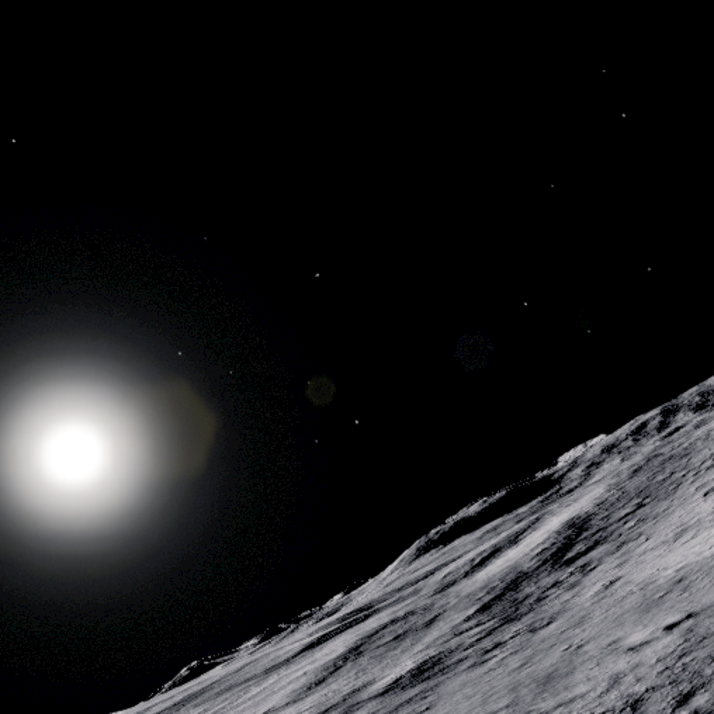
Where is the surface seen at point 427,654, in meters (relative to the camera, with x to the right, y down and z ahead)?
(3.75, 15.39, 22.30)

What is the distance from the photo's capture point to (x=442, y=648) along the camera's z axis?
22.1 meters

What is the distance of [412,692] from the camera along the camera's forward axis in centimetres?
1696

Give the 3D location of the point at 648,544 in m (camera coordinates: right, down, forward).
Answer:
(14.96, 9.66, 21.55)

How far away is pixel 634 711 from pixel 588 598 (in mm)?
11246

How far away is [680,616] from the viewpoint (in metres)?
11.8

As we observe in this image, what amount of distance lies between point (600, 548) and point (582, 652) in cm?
1530

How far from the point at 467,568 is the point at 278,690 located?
26.9 meters

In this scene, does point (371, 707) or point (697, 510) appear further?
point (697, 510)

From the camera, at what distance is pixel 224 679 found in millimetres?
59477

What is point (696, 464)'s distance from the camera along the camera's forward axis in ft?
105

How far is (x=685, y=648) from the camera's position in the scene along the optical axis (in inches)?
392

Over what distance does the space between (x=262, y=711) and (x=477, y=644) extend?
654 inches

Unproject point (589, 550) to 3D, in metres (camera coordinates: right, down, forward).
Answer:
(14.70, 12.24, 26.74)

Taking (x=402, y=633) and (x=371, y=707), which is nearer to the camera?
(x=371, y=707)

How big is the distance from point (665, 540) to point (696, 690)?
607 inches

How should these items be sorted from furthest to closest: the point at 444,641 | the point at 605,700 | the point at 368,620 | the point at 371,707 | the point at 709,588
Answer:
the point at 368,620, the point at 444,641, the point at 371,707, the point at 709,588, the point at 605,700

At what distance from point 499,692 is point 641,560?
11.3 m

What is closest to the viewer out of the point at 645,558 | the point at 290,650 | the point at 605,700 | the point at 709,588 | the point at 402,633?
the point at 605,700

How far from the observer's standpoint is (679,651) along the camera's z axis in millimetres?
9947

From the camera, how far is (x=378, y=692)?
19263 mm

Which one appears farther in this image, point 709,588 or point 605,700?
point 709,588

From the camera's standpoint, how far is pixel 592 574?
21.9 m
